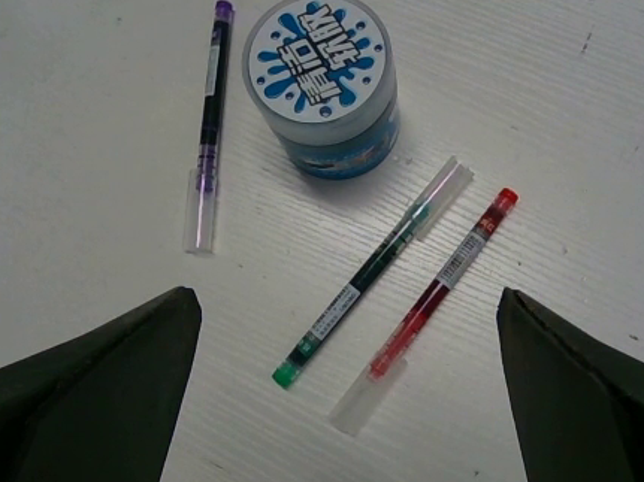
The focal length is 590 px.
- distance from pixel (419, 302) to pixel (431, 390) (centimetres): 4.2
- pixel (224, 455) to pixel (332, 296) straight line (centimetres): 9.3
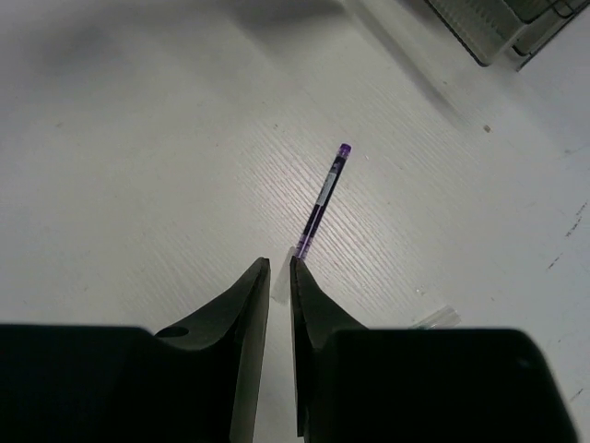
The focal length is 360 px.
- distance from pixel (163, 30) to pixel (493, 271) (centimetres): 36.0
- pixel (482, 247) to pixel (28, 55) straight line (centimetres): 43.4
